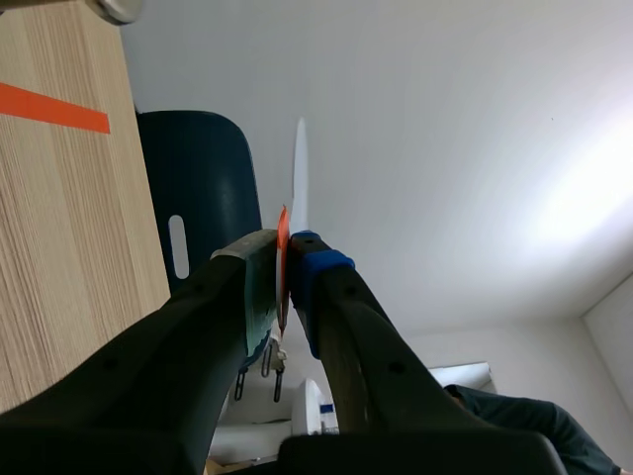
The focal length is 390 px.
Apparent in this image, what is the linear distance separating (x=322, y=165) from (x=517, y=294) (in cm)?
149.9

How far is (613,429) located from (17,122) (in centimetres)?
292.2

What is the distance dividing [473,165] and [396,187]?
27.0 cm

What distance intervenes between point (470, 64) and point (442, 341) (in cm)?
193.2

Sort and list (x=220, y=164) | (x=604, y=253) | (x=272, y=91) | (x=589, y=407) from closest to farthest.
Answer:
(x=220, y=164)
(x=272, y=91)
(x=604, y=253)
(x=589, y=407)

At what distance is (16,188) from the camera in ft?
0.817

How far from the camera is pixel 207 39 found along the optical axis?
0.920 meters

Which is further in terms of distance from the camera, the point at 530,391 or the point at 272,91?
the point at 530,391

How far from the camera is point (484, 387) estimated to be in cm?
246.1

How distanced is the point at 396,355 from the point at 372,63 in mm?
1051

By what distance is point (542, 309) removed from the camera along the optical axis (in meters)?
2.356

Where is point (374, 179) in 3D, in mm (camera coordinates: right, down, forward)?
(178, -193, 1349)

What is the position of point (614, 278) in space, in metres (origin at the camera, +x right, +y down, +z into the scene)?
(1.587, 0.236, 2.076)

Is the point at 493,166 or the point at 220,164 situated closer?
the point at 220,164

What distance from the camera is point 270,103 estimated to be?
42.30 inches

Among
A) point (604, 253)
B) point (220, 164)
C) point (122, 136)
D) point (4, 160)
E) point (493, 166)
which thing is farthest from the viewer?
point (604, 253)

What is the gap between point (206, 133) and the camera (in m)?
0.635

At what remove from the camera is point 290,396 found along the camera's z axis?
2490 millimetres

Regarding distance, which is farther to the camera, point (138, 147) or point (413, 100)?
point (413, 100)

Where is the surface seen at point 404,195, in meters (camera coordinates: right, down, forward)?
(0.297, -0.146, 1.424)

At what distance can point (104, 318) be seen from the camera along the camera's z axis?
12.95 inches

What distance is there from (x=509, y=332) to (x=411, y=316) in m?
0.738

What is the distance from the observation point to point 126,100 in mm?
403
